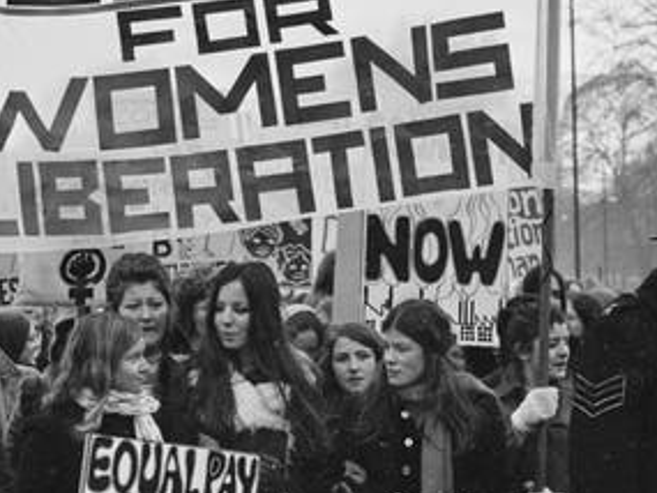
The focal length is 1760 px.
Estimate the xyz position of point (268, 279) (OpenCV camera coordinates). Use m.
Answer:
(-0.22, 0.12, 6.43)

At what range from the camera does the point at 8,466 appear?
649 cm

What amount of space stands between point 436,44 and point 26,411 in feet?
8.78

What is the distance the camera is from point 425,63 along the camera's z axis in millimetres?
6317

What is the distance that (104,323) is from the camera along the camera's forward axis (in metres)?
5.81

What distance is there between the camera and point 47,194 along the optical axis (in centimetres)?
623

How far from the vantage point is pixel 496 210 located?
10.2m

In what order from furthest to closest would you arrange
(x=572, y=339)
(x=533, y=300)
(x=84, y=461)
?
(x=572, y=339)
(x=533, y=300)
(x=84, y=461)

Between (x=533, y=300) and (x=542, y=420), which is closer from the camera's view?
(x=542, y=420)

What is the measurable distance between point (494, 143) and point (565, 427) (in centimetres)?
196

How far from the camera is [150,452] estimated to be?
567 centimetres

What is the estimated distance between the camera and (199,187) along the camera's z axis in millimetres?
6319

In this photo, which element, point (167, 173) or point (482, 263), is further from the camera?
point (482, 263)

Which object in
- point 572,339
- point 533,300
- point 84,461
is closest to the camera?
point 84,461

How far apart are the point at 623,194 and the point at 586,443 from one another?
5738 centimetres

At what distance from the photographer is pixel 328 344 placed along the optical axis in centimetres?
760

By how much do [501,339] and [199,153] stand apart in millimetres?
2424

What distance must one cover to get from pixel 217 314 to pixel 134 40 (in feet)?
3.39

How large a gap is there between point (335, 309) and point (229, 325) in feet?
11.8

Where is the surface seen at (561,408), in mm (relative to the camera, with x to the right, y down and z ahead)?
(1043, 728, 7872)

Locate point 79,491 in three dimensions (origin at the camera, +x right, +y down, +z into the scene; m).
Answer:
(-0.80, 0.79, 5.66)

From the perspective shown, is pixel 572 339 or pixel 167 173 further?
pixel 572 339

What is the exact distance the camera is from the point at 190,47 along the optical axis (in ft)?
20.9
